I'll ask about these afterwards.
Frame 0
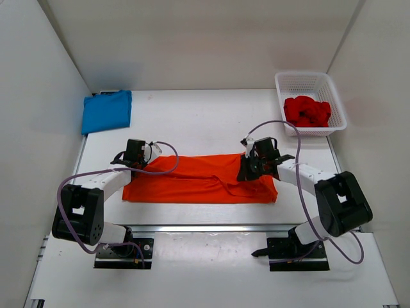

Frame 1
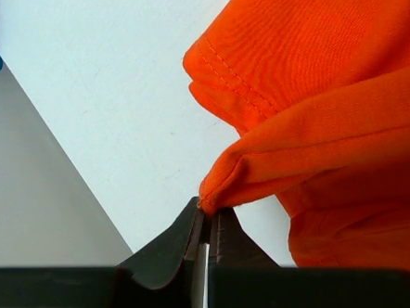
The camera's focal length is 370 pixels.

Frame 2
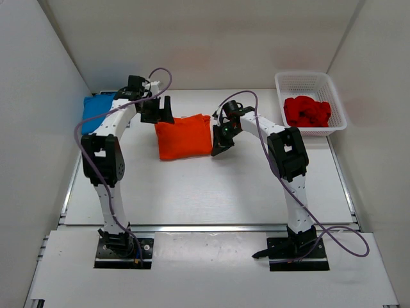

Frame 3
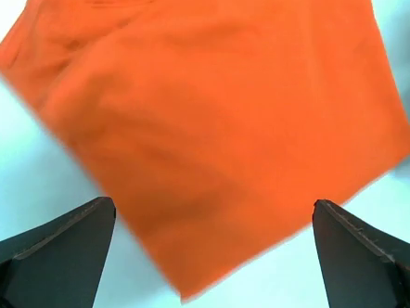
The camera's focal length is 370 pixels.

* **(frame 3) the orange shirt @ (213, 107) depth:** 9.6in.
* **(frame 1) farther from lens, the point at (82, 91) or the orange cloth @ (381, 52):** The point at (82, 91).
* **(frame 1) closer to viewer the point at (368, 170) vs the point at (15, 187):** The point at (368, 170).
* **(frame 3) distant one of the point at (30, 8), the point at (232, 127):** The point at (232, 127).
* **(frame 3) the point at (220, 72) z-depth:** 9.6in.
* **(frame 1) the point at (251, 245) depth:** 3.6in.
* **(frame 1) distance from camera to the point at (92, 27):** 8.8in.
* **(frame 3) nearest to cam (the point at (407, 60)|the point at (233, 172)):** The point at (233, 172).
